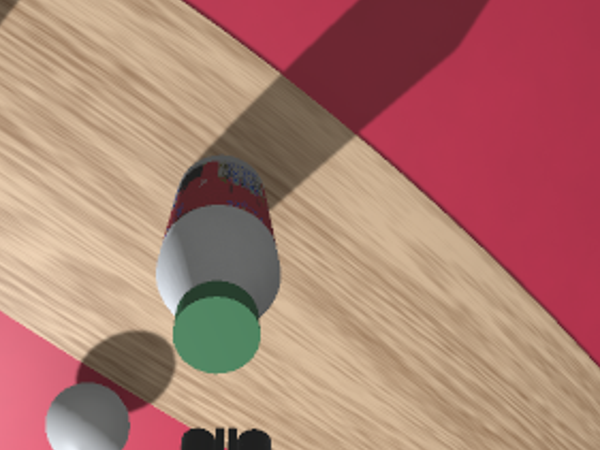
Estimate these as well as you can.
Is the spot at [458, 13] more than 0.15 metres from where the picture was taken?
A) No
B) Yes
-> B)
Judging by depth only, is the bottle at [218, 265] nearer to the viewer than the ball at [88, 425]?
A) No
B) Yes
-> B)
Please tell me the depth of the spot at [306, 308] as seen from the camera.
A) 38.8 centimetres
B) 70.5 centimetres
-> A)
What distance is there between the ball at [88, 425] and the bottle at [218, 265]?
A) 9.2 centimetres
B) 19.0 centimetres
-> B)
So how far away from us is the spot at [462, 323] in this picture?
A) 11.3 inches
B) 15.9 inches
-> B)
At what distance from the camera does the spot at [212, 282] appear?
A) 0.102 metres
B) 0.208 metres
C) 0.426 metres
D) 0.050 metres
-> B)
